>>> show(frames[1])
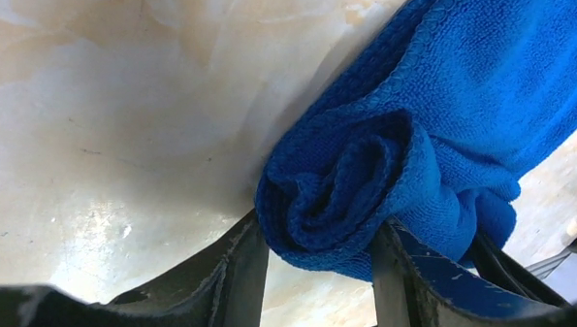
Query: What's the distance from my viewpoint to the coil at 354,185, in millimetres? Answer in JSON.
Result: {"estimate_mm": 136}
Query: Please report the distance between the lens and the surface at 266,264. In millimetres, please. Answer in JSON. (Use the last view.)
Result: {"estimate_mm": 142}
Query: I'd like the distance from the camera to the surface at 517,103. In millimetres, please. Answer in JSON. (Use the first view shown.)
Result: {"estimate_mm": 165}
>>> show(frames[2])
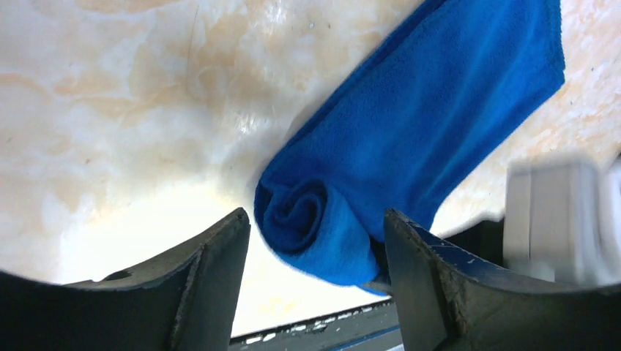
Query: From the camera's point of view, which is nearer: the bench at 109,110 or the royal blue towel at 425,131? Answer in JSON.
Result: {"estimate": "bench"}
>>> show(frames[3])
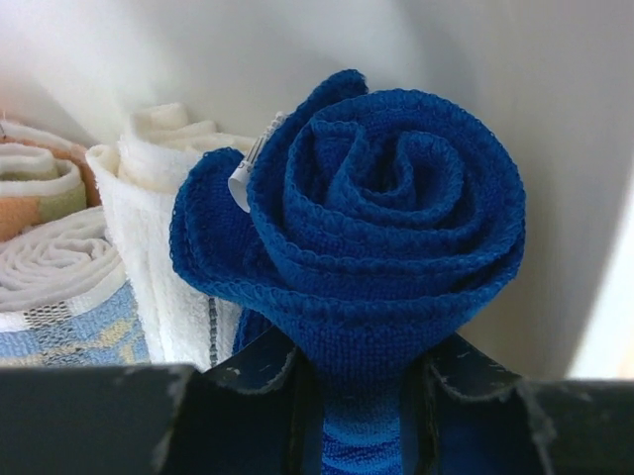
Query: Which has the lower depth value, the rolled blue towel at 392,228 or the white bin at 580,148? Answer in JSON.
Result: {"estimate": "rolled blue towel"}
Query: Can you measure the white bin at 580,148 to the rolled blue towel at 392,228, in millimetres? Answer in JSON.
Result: {"estimate_mm": 82}
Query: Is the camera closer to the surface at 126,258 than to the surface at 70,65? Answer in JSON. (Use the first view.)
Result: {"estimate": false}
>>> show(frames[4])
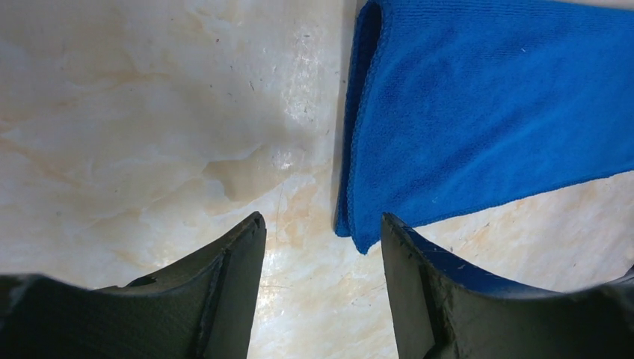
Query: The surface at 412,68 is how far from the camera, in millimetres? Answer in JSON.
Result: {"estimate_mm": 164}
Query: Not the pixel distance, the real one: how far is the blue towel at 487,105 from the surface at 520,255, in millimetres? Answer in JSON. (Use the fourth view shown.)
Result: {"estimate_mm": 226}
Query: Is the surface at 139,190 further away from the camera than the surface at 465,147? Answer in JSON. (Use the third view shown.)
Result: {"estimate": true}
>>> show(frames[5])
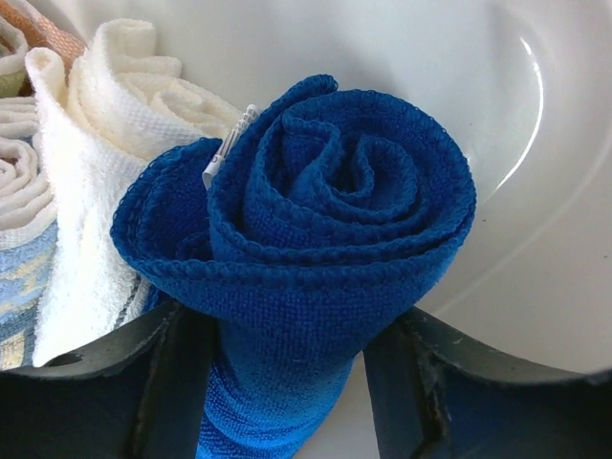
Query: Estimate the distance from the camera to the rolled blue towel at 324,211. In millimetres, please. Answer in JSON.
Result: {"estimate_mm": 90}
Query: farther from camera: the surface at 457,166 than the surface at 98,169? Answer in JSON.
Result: {"estimate": false}
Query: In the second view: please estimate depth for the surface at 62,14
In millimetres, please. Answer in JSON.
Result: {"estimate_mm": 104}
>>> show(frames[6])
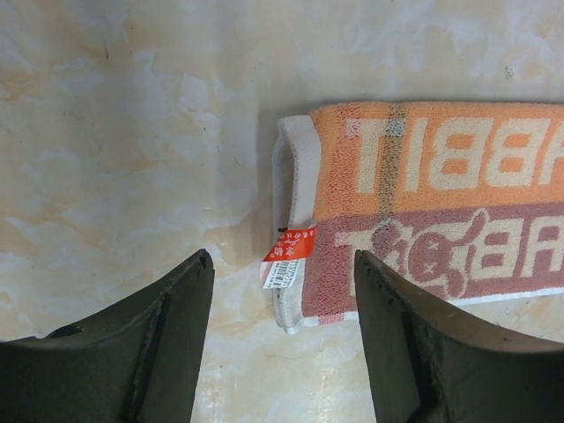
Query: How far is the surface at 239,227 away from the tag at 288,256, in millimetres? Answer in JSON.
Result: {"estimate_mm": 32}
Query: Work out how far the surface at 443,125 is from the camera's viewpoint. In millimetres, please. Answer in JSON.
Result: {"estimate_mm": 208}
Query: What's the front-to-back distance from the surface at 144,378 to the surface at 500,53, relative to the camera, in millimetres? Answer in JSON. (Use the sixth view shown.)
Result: {"estimate_mm": 127}
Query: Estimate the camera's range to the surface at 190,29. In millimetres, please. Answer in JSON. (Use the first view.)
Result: {"estimate_mm": 93}
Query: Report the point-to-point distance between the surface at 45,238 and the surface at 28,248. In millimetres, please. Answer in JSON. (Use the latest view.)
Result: {"estimate_mm": 9}
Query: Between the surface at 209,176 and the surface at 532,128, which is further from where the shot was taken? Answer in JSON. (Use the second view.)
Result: {"estimate": "surface at 532,128"}
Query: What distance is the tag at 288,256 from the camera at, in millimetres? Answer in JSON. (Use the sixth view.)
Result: {"estimate_mm": 188}
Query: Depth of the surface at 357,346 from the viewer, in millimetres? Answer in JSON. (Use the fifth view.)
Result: {"estimate_mm": 94}
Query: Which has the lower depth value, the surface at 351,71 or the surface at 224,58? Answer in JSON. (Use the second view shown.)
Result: {"estimate": "surface at 224,58"}
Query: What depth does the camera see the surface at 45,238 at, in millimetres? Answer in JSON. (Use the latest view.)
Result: {"estimate_mm": 181}
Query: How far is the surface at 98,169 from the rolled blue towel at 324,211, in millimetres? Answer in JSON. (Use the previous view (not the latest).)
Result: {"estimate_mm": 69}
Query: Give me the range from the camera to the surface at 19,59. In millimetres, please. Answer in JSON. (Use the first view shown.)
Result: {"estimate_mm": 80}
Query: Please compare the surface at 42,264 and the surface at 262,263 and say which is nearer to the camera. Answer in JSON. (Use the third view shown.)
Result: {"estimate": "surface at 262,263"}
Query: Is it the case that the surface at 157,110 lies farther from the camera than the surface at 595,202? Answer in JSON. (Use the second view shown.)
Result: {"estimate": true}
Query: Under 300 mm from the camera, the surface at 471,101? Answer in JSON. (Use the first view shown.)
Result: {"estimate": true}
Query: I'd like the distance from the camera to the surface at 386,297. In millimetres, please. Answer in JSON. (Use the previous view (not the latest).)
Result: {"estimate_mm": 86}
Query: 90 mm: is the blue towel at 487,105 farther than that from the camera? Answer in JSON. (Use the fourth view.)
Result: {"estimate": true}
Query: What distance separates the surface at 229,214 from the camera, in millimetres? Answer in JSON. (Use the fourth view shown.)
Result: {"estimate_mm": 162}
